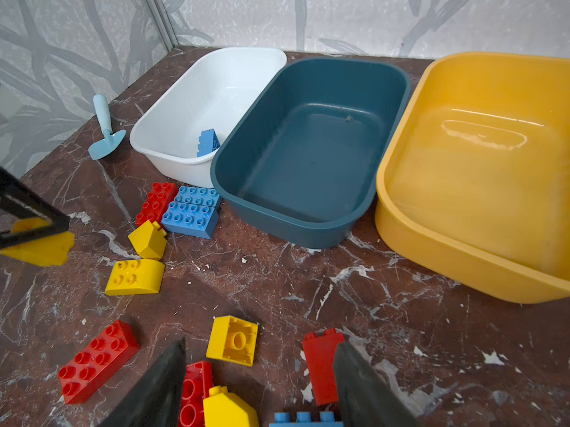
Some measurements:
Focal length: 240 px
If the image is read out row by row starting from the top, is the blue brick near (x=192, y=220) reached before the yellow brick near (x=233, y=332)?

yes

Because of the blue brick near (x=192, y=220), which side of the frame is the safe lane, left or right?

right

Which side of the frame, right or left, is free of the blue brick near (x=192, y=220)?

right

